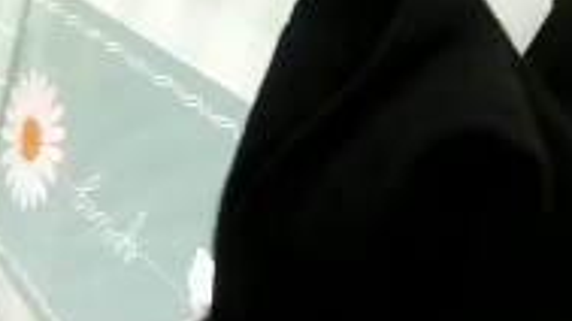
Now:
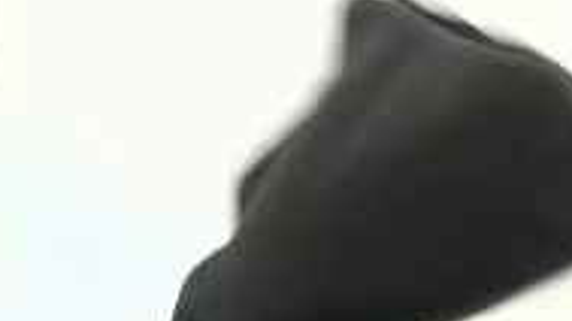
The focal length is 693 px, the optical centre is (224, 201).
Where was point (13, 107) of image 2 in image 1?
out of view
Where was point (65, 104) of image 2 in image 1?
out of view
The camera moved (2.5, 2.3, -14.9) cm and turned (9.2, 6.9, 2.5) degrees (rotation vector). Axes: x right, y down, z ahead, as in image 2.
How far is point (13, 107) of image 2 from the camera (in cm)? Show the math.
Match in image 1: out of view, so can't triangulate
Depth ≈ 69.7 cm
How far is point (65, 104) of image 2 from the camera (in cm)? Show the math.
Match in image 1: out of view, so can't triangulate
Depth ≈ 63.5 cm
